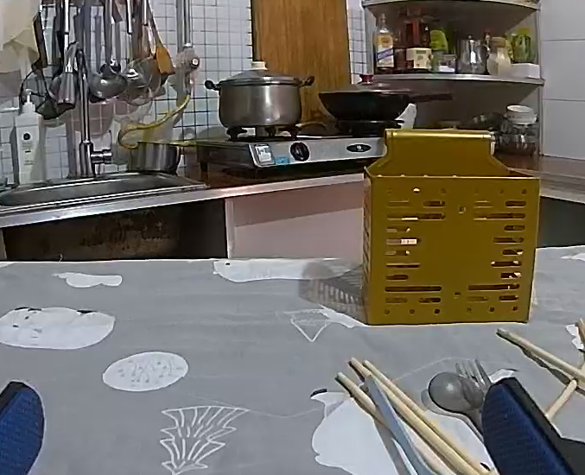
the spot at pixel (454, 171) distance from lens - 502 mm
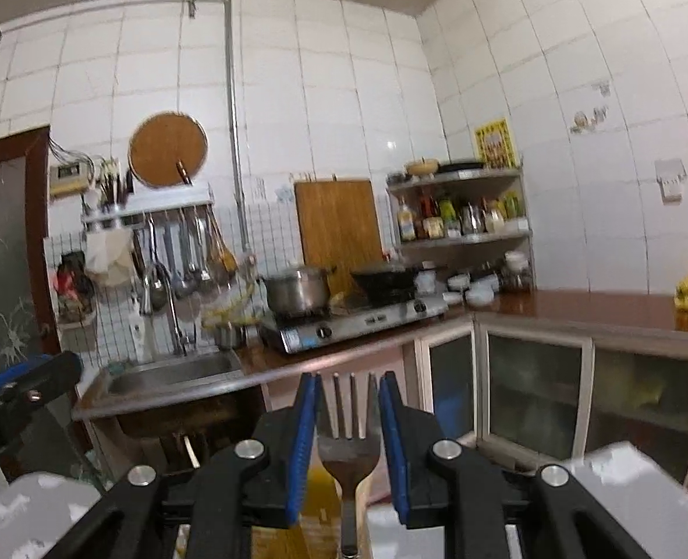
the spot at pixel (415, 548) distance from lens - 311 mm
